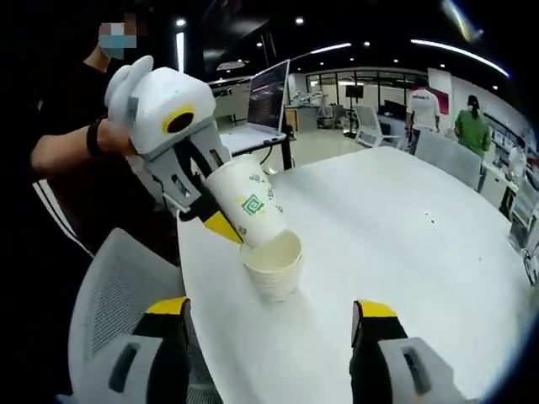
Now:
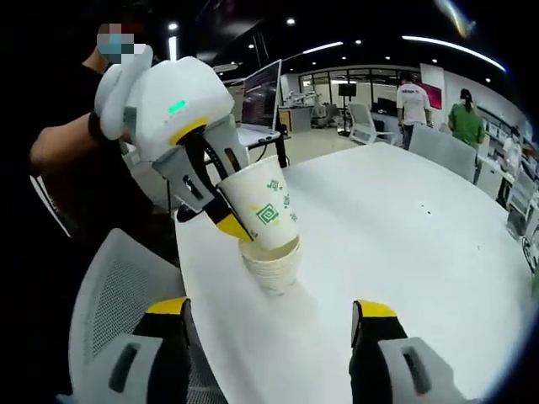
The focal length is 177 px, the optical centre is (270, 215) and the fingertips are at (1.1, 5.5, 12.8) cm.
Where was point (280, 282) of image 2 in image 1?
[280, 290]
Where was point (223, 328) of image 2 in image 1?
[222, 331]
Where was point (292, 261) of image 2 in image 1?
[292, 271]
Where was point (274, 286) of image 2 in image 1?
[274, 293]
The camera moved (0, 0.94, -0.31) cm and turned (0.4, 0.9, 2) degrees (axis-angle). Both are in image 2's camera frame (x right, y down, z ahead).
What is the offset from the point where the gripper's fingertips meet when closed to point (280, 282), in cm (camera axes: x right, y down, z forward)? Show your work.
Same point in image 1: (280, 290)
Lens distortion: small
Corrected for the turn = (280, 290) rotated by (-0.4, -0.9, -2) degrees = (280, 291)
Shift in y = 291 - 282 = 9 px, too small to triangulate
Estimated depth ≈ 21.2 cm
Right of the camera ≈ 1.2 cm
Down from the camera ≈ 8.4 cm
Offset = (right, down, depth) - fingertips = (1.2, 8.4, 21.2) - (1.1, 5.5, 12.8) = (0.1, 2.9, 8.4) cm
Between the fingers? no
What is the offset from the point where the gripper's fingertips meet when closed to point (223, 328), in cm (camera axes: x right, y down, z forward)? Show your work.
Same point in image 1: (222, 331)
Lens distortion: too large to triangulate
Estimated depth ≈ 22.4 cm
Right of the camera ≈ -7.1 cm
Down from the camera ≈ 17.3 cm
Offset = (right, down, depth) - fingertips = (-7.1, 17.3, 22.4) - (1.1, 5.5, 12.8) = (-8.2, 11.8, 9.6) cm
Between the fingers? no
